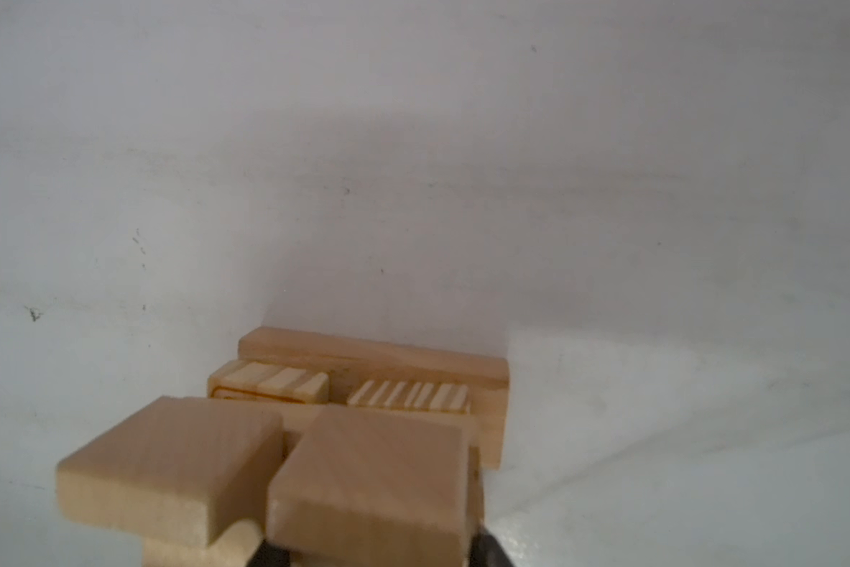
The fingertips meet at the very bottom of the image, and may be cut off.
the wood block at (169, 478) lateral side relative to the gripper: Left.
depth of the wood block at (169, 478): 79 mm.
